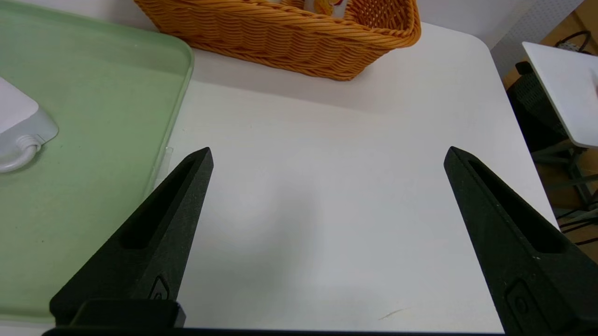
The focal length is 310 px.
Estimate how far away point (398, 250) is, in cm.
26.5
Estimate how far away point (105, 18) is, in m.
0.327
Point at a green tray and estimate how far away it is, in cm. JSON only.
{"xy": [103, 71], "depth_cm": 28.7}
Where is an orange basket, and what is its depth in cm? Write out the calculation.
Pixel: (266, 33)
Edge pixels: (184, 40), (417, 40)
Apparent size = 417 − 184 = 233 px
Real size ≈ 23.6 cm
Distance = focal length × real size ÷ apparent size = 310 × 23.6 ÷ 233 = 31.4 cm
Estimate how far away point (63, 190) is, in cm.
22.6
